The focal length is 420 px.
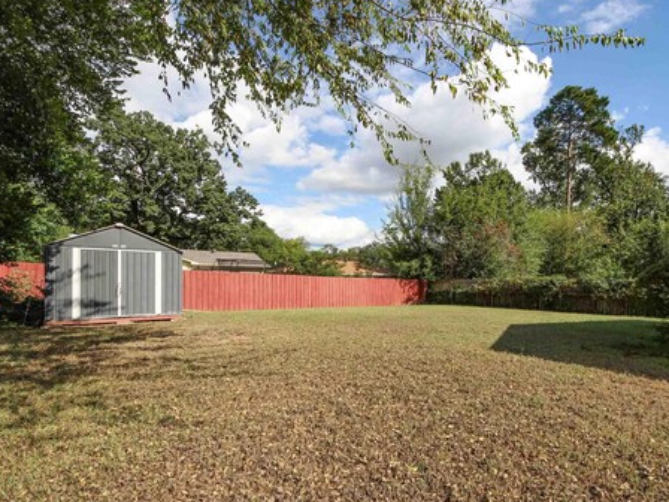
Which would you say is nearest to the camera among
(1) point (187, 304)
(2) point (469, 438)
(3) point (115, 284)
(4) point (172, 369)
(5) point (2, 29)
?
(2) point (469, 438)

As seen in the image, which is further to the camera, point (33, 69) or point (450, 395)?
point (33, 69)

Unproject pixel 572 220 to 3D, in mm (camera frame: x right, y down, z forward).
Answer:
(13391, -1710, 22373)

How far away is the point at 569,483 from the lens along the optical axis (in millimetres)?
2299

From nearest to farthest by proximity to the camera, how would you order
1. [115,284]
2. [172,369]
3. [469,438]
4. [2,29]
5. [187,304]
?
1. [469,438]
2. [172,369]
3. [2,29]
4. [115,284]
5. [187,304]

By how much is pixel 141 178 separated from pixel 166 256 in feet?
85.8

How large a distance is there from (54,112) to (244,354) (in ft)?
17.3

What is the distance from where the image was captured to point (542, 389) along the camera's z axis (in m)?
4.22

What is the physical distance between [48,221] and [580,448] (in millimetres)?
20417

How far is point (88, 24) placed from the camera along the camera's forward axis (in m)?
6.74

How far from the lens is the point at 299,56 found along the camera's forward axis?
449 cm

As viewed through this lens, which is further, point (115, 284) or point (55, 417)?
point (115, 284)

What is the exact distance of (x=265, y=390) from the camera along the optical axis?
4742 mm

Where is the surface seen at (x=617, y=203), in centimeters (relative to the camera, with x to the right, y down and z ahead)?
(1828, -304, 2542)

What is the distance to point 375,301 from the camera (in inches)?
867

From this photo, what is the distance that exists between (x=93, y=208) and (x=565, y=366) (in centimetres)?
2012

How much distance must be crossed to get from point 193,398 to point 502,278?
19.2 m

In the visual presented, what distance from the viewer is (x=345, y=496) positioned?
2.41 metres

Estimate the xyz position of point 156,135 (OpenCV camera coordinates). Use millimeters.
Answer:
(-13928, -9110, 36820)

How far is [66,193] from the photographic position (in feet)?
47.6

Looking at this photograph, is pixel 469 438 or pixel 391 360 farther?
pixel 391 360

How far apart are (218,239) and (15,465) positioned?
37384mm

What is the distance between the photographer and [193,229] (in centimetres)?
3858
